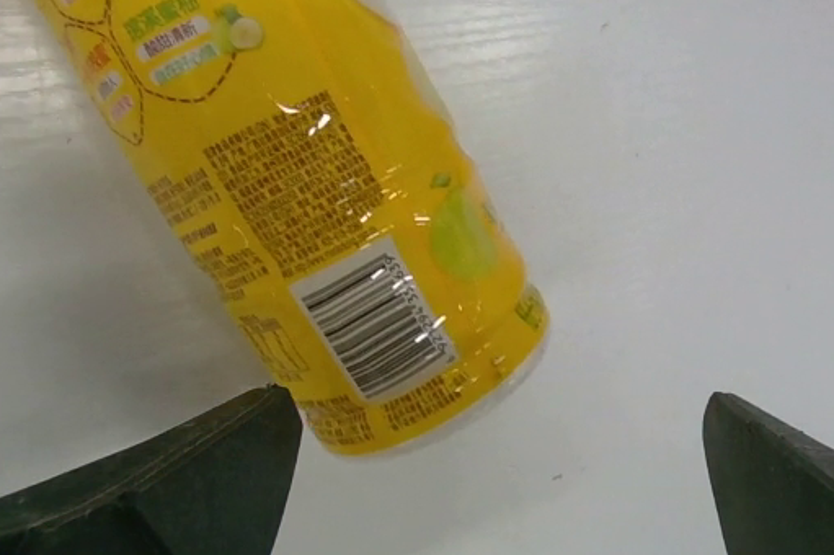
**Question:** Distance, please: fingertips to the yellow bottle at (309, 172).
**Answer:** About 2.4 inches.

